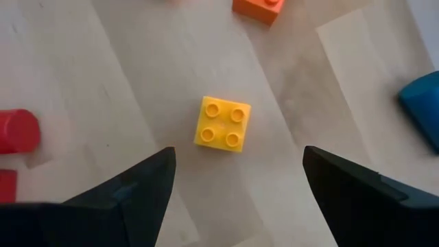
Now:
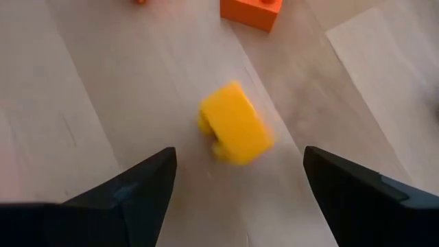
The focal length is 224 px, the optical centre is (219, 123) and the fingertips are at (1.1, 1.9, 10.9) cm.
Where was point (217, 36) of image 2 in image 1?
[228, 25]
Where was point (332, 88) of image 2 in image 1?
[316, 75]
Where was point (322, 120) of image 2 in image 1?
[305, 100]
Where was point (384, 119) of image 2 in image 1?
[354, 103]
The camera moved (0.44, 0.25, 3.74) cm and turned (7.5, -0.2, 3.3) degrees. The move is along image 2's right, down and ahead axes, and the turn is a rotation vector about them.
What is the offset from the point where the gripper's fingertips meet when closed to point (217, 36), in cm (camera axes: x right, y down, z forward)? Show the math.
Match in image 1: (228, 25)
Lens distortion: small
With the camera's turn undone = (228, 25) rotated by (-7.5, 0.2, -3.3) degrees = (224, 58)
Disparity in y = 58 - 36 = 22 px
Pixels from centre = 58 - 123 = -65 px
Depth = (focal length × move down - pixels from centre × move ahead) / disparity = (224 × 0.25 - (-65) × 3.74) / 22 = (56 - (-243.1)) / 22 = 299.1 / 22 = 13.6 cm
Right of the camera = (x - centre x) × depth / focal length = (217 - 219) × 13.6 / 224 = -0.1 cm
Down from the camera = (y - centre y) × depth / focal length = (36 - 123) × 13.6 / 224 = -5.3 cm
From the fingertips = (right, down, depth) - fingertips = (-0.1, -5.3, 13.6) - (1.1, 1.9, 10.9) = (-1.2, -7.2, 2.7) cm
Would the fingertips close on that exact spot? no
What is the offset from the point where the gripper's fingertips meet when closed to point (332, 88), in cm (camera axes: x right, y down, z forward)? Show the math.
Match in image 1: (316, 75)
Lens distortion: small
With the camera's turn undone = (316, 75) rotated by (-7.5, 0.2, -3.3) degrees = (313, 100)
Disparity in x = 313 - 332 = -19 px
Pixels from centre = 313 - 219 = 94 px
Depth = (focal length × move right - pixels from centre × move ahead) / disparity = (224 × 0.44 - 94 × 3.74) / (-19) = (98.56 - 351.56) / (-19) = -253 / (-19) = 13.3 cm
Right of the camera = (x - centre x) × depth / focal length = (332 - 219) × 13.3 / 224 = 6.7 cm
Down from the camera = (y - centre y) × depth / focal length = (88 - 123) × 13.3 / 224 = -2.1 cm
From the fingertips = (right, down, depth) - fingertips = (6.7, -2.1, 13.3) - (1.1, 1.9, 10.9) = (5.6, -4.0, 2.4) cm
Would the fingertips close on that exact spot? no
